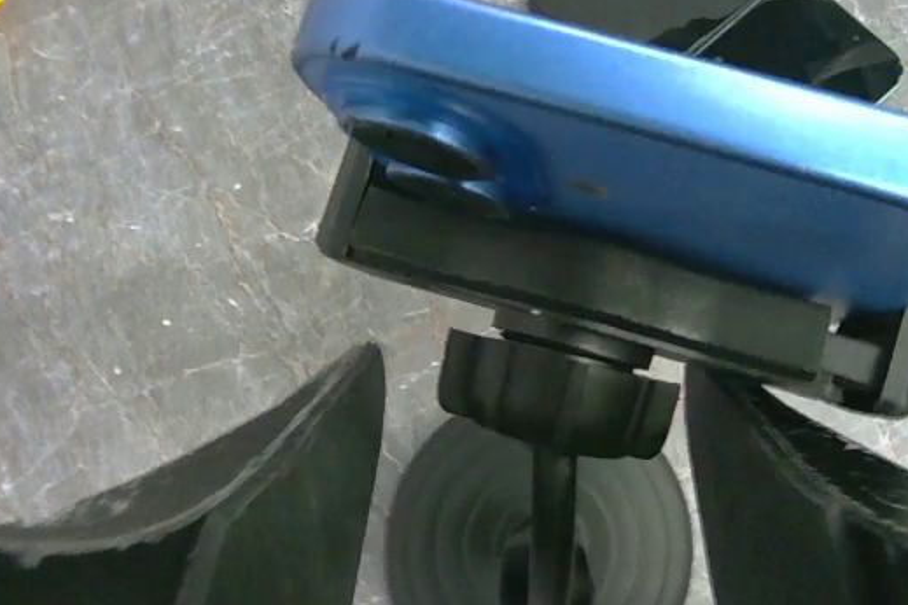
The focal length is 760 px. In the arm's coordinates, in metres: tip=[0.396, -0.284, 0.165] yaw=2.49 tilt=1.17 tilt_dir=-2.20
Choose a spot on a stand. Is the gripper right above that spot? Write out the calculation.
Stand: at (548, 551)
Spot straight below the gripper: (539, 367)
Gap right in the image ≈ 0.003 m
Gap up in the image ≈ -0.033 m
Image right, in the arm's axes = (cos(yaw), sin(yaw)) = (cos(2.49), sin(2.49)) = (-0.795, 0.606)
Image up, in the arm's axes = (-sin(yaw), cos(yaw)) = (-0.606, -0.795)
Move = gap right × image right + gap up × image up = 0.003 × (-0.795, 0.606) + (-0.033) × (-0.606, -0.795) = (0.018, 0.028) m
Target = tip + move = (0.396, -0.284) + (0.018, 0.028) = (0.414, -0.256) m
Distance to move = √(0.018² + 0.028²) = 0.033 m
Lined up (within 0.02 m)? 0.033 ≥ 0.02, so no
